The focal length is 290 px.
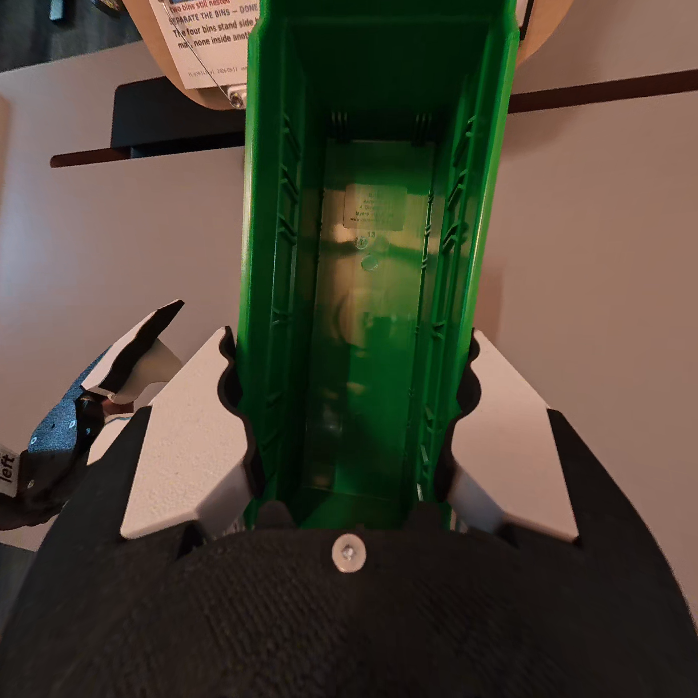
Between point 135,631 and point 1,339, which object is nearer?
point 135,631

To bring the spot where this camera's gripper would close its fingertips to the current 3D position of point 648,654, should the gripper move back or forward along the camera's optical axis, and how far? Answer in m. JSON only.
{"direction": "back", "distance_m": 0.110}

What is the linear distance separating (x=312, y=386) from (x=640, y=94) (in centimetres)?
42.9

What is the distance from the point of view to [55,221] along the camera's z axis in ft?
1.49

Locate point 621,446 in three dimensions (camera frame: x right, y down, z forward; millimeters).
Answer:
(259, 93, 279)

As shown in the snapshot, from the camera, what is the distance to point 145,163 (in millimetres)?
421

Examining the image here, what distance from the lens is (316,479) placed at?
0.21 metres

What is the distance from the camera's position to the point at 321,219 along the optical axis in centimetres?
19.8

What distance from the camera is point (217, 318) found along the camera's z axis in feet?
1.26

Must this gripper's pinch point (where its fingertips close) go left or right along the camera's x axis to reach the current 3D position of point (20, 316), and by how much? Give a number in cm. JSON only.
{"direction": "left", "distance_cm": 51.5}

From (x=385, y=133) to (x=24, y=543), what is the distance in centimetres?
70.3

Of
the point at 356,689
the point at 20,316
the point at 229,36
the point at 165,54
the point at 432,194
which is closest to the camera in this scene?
the point at 356,689

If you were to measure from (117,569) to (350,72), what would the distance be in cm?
21.8

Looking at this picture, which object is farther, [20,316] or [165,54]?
[20,316]

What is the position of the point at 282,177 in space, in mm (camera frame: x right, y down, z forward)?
(-33, -85, 146)

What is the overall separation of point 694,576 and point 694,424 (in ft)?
0.44

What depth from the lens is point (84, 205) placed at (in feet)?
1.45

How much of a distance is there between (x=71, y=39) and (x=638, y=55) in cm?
237.9

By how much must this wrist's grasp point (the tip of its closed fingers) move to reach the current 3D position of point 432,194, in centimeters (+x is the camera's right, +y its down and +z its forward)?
(5.3, -8.4, 3.5)

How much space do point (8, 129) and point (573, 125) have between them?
2.719ft

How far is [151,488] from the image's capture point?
0.06 metres

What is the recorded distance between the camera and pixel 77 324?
0.43 metres

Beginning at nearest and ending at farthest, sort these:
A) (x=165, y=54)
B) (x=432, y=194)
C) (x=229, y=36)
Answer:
(x=432, y=194)
(x=229, y=36)
(x=165, y=54)

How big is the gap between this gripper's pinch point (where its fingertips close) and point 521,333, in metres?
0.23

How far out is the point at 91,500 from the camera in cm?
6.1

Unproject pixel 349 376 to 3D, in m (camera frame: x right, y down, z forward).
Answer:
(0.001, 0.019, 0.202)

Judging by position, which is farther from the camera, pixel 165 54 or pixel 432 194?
pixel 165 54
